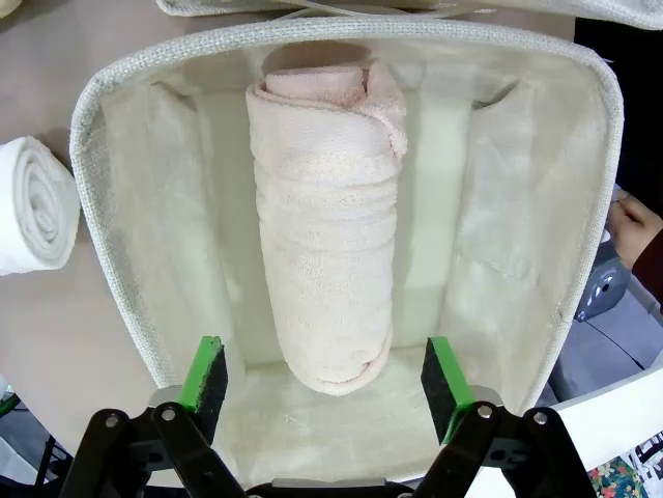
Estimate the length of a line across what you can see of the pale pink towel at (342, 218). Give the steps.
True span ≈ 7.3 cm
Opposite edges: (259, 226), (396, 213)
Span in the image = √((396 - 259)² + (226 - 213)²) = 138 px
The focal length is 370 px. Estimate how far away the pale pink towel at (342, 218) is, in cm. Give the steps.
Depth = focal length · true span / span in the image = 370 · 7.3 / 138 = 19.6 cm
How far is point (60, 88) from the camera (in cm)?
18.3
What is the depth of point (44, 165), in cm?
18.2
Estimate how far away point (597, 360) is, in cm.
124.8
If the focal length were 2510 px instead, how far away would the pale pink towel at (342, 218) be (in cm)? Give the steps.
Depth = focal length · true span / span in the image = 2510 · 7.3 / 138 = 132.8 cm
